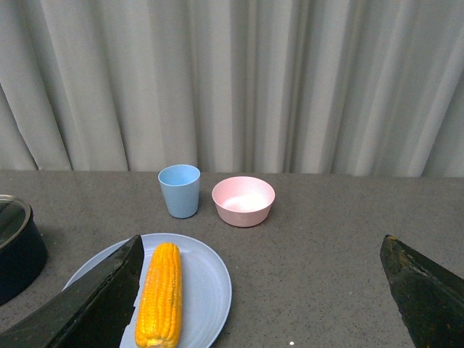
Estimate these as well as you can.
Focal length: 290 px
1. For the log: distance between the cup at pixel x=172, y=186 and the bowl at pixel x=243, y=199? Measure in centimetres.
16.3 cm
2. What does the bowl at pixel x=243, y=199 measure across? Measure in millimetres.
112 mm
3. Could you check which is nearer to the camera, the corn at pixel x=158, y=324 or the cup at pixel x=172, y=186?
the corn
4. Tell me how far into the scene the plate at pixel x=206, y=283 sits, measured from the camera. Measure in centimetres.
41.3 cm
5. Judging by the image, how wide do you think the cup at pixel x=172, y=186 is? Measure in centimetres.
6.5 cm
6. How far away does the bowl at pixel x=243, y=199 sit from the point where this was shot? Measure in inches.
23.7 in
